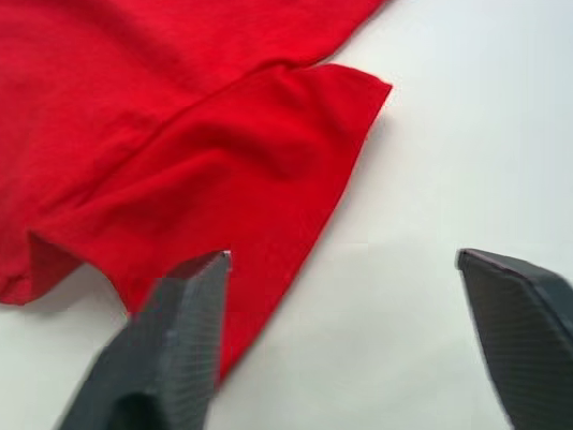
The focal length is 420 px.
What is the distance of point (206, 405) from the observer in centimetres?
7.7

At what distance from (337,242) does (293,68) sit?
0.295 feet

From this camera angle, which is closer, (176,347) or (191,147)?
(176,347)

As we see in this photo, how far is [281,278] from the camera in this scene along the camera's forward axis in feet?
0.441

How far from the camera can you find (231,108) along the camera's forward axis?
16.5cm

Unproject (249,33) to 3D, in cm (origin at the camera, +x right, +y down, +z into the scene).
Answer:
(-1.7, -8.4, 19.8)

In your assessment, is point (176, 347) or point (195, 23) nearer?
point (176, 347)

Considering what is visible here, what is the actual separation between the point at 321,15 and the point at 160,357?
189 millimetres

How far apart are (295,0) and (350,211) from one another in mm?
126

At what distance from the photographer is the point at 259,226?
0.143 m

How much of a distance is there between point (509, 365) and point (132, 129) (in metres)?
0.153

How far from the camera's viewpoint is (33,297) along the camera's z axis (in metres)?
0.139

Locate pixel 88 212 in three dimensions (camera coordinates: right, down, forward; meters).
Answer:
(-0.057, -0.001, 0.124)

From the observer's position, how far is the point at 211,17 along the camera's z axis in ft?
0.677

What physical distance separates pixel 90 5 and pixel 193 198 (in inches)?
5.25

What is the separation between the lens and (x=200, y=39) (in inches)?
7.75

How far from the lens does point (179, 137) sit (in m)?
0.154

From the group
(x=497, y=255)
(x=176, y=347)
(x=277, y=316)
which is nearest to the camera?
(x=176, y=347)

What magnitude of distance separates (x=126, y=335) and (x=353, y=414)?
6.8cm

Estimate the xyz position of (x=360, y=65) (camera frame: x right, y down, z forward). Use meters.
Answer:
(0.033, -0.066, 0.188)

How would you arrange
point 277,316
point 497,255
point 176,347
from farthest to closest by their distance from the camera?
point 277,316, point 497,255, point 176,347

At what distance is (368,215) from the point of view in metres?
0.144

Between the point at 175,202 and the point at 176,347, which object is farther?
the point at 175,202
